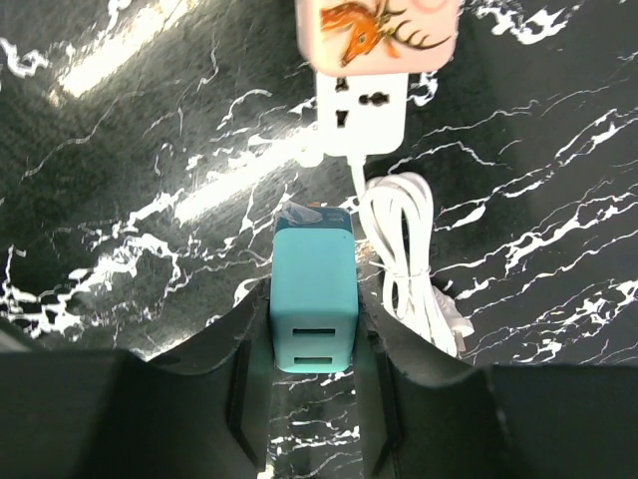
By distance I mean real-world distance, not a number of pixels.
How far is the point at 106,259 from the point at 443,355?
0.927 feet

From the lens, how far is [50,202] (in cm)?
26.5

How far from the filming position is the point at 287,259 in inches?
4.81

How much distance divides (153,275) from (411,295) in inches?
7.77

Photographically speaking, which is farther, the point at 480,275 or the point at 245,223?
the point at 480,275

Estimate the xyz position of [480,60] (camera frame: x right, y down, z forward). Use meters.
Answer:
(0.097, -0.110, 0.232)

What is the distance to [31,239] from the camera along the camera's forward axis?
280 millimetres

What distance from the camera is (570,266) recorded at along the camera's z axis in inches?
12.58

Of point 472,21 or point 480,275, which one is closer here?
point 472,21

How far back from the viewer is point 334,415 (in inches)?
16.00

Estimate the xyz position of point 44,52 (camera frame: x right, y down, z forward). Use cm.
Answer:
(-15.6, -10.8, 21.8)

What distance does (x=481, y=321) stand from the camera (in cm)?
34.7

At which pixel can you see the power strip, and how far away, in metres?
(364, 110), 0.214 metres

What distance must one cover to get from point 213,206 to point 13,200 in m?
0.136

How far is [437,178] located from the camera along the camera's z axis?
0.271m

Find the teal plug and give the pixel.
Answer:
(312, 298)

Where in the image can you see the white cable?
[420, 239]

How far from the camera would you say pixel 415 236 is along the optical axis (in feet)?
0.850

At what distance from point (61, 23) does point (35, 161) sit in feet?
0.291
